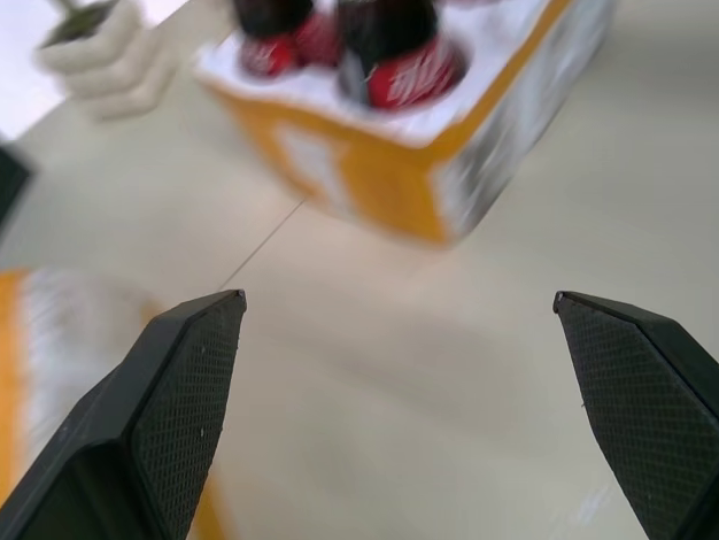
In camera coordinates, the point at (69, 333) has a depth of 20.9 cm.
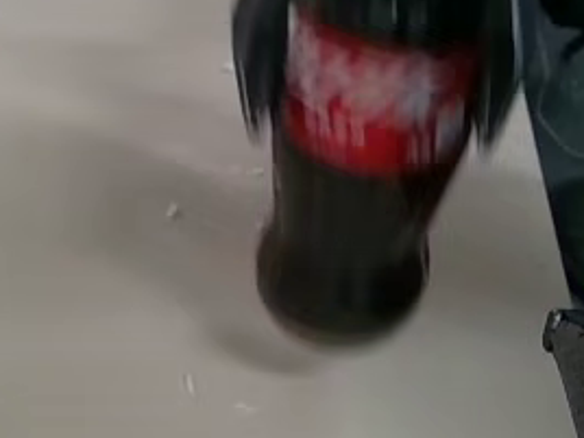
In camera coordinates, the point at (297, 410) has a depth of 29.0 cm.
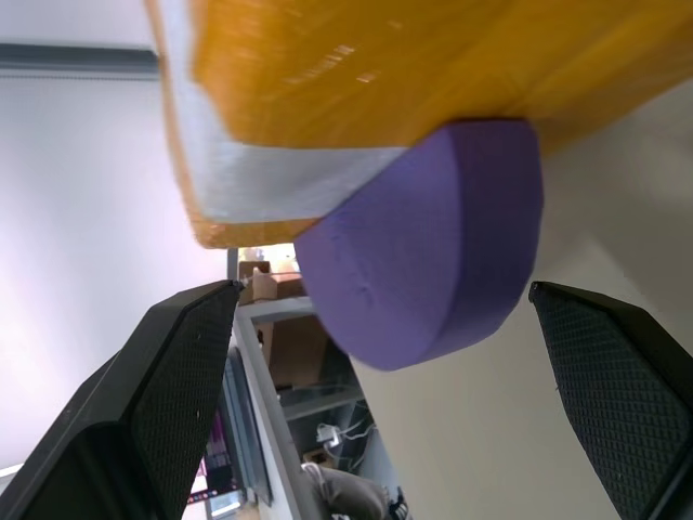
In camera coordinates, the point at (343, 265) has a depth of 12.4 cm.
